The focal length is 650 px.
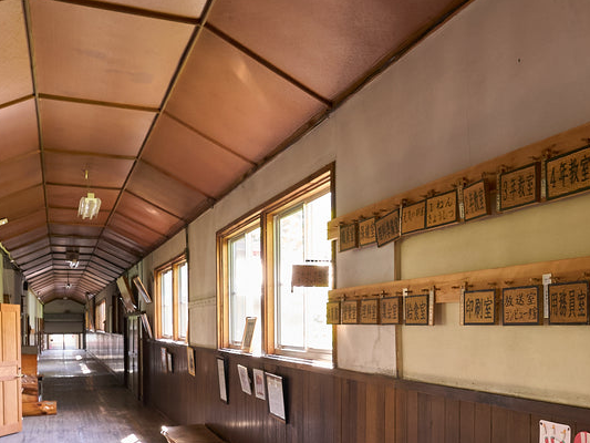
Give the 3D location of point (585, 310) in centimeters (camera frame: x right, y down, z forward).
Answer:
(87, 27, 185)

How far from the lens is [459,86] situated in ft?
8.90

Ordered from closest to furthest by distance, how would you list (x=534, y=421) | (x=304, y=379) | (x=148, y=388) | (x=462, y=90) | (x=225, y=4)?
(x=534, y=421), (x=462, y=90), (x=225, y=4), (x=304, y=379), (x=148, y=388)

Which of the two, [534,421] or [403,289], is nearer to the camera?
[534,421]

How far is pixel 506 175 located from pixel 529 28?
518 millimetres

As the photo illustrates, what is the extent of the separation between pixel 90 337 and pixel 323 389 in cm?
3142

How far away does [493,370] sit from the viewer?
2.36m

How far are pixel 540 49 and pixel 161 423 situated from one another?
8954 mm

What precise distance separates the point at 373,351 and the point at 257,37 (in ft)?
5.65

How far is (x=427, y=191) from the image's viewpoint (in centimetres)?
281

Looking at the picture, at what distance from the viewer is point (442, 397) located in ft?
8.69

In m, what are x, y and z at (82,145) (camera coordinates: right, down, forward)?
(-1.79, -0.61, 5.99)

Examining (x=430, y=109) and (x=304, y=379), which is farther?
(x=304, y=379)

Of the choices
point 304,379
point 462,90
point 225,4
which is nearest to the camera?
point 462,90

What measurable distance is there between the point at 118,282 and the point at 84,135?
36.7 feet

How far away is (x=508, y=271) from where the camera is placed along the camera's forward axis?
2218mm

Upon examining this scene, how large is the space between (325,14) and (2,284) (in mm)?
10468

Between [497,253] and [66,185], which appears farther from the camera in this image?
[66,185]

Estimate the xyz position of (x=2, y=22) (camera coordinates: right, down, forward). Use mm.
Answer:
(-1424, -962, 3577)

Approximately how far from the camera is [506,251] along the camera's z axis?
2.33 m

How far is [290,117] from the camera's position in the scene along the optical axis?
433cm

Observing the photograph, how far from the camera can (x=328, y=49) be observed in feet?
11.1

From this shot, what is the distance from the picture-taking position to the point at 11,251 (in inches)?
472
